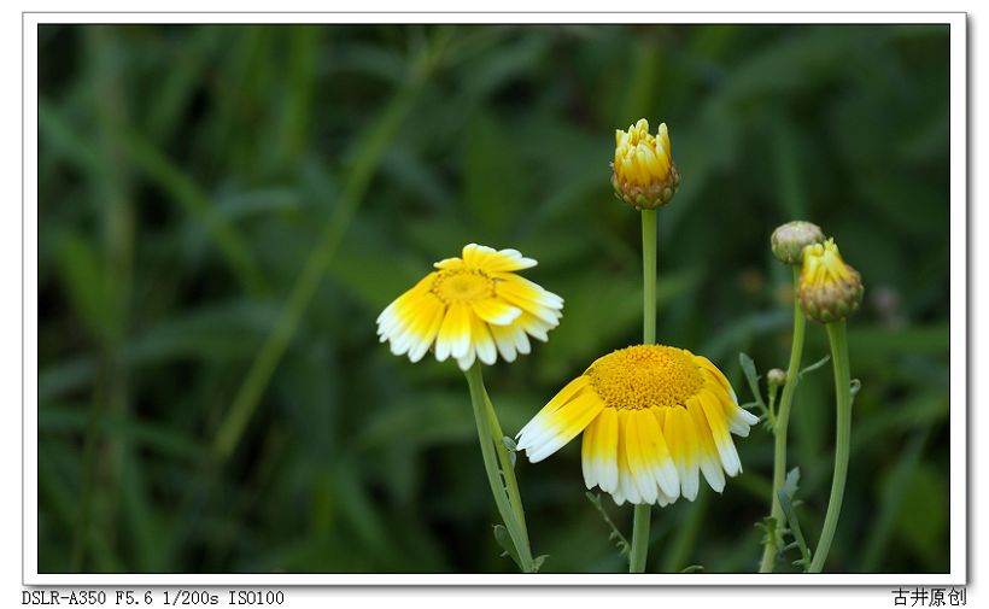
- Give me the range from the camera to the yellow daisy flower seen at [644, 425]. [m]
- 0.391 meters.
- Give me the range from the camera to the yellow flower center seen at [645, 378]. [m]
- 0.394 meters.
- Which is larger in absolute terms, the yellow daisy flower seen at [644, 425] or the yellow flower center seen at [645, 378]?
- The yellow daisy flower.
